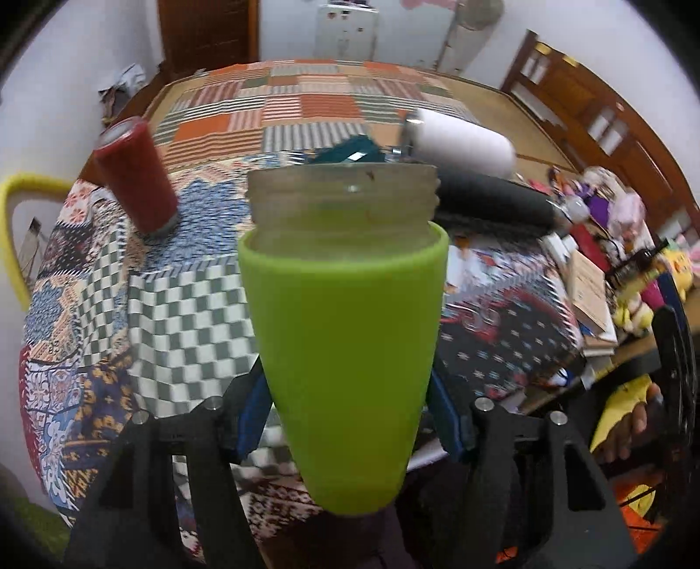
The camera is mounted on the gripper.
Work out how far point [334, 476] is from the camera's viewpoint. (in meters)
0.097 meters.
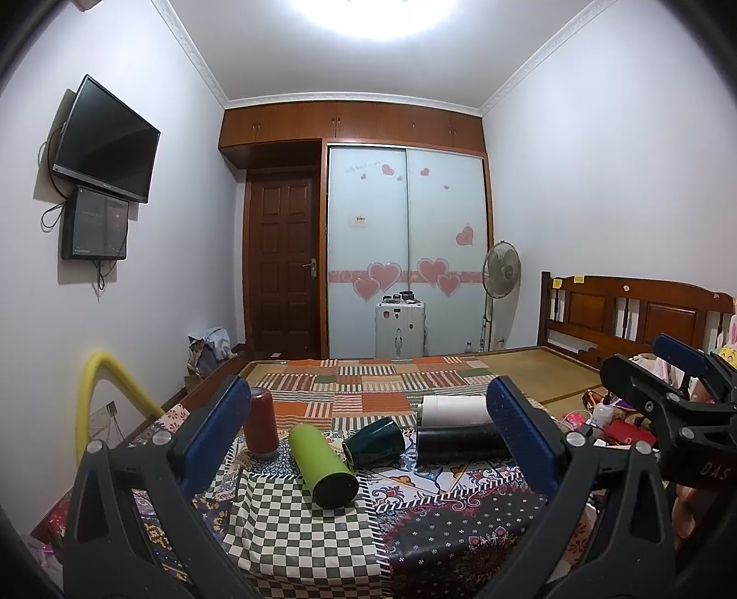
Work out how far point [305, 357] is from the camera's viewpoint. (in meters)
2.750 meters.
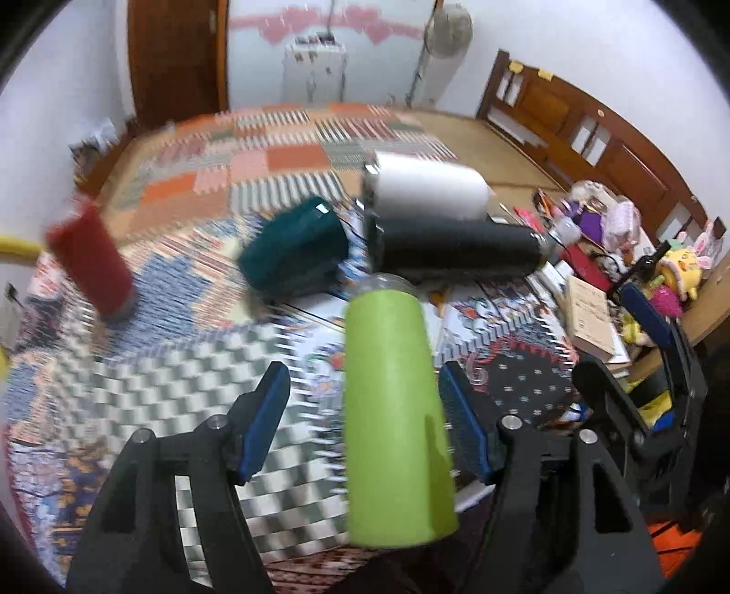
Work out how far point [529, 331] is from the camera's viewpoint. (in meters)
0.259 meters.
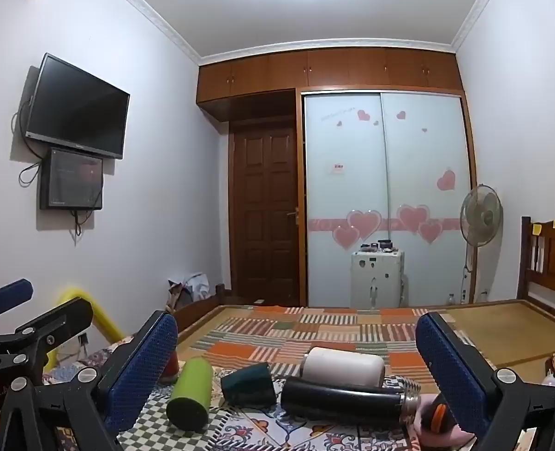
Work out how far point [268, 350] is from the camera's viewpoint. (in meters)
1.020 meters.
